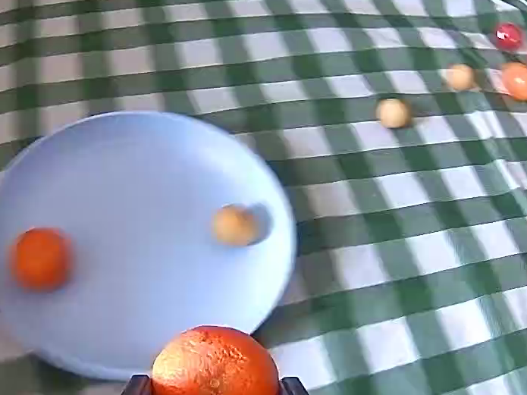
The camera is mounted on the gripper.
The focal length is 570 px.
If this photo were printed on thin paper and held up to a light, would the small orange fruit at column 38, row 255 look to the right or left of the pale round fruit at column 236, row 224 when seen from the back?
Answer:
right
Which way would a fan aimed from the pale round fruit at column 236, row 224 at the small orange fruit at column 38, row 255 push the air, left or right as seen by the camera?
Answer:
left
